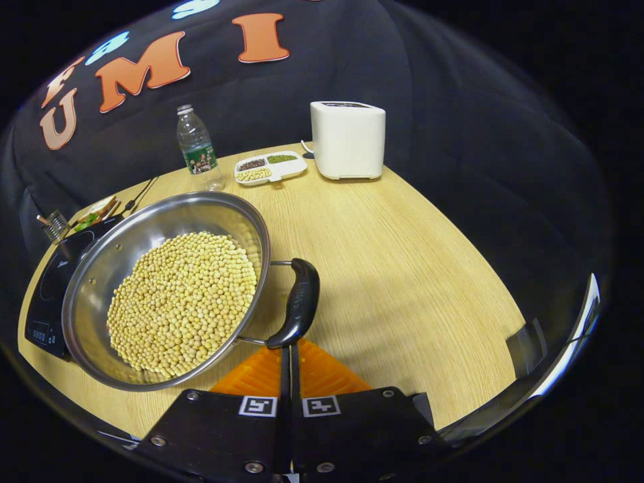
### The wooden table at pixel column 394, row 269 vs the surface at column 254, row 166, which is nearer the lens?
wooden table at pixel column 394, row 269

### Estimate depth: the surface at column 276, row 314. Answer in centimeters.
18.8

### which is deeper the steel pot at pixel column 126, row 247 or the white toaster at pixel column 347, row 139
white toaster

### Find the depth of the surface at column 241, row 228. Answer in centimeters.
24.5

